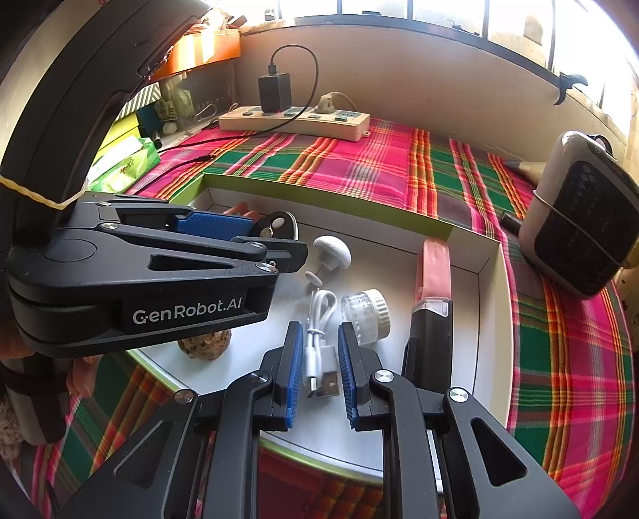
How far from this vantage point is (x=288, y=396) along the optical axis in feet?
0.237

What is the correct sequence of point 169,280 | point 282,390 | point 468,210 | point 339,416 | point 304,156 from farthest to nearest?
point 304,156 > point 468,210 > point 339,416 > point 282,390 > point 169,280

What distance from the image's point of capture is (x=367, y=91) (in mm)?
380

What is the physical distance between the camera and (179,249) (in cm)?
7.6

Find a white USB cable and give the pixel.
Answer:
[316, 359]

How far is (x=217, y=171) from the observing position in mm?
263

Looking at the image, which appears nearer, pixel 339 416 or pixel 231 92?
pixel 339 416

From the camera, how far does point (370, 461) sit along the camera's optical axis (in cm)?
8.9

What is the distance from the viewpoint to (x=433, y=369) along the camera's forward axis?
0.093 meters

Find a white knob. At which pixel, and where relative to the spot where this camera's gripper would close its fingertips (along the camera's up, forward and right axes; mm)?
(332, 252), offset (46, 14, 8)

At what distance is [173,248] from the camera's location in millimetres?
75

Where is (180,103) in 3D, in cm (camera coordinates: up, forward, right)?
(33.8, 36.5, -28.2)

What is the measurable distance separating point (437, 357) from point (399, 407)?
4.5 cm

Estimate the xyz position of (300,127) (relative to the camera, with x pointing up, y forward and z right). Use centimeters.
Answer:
(20.7, 31.9, -2.5)

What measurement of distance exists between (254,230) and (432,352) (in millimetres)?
135

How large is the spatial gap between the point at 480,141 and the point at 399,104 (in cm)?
17.0

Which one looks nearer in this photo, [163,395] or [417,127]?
[163,395]

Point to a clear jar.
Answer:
(366, 315)

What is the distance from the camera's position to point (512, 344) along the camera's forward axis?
87mm

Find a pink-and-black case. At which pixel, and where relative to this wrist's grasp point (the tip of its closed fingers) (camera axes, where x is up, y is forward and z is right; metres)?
[431, 296], offset (0.021, -0.006, 0.061)

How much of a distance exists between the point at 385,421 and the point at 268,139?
1.190 feet
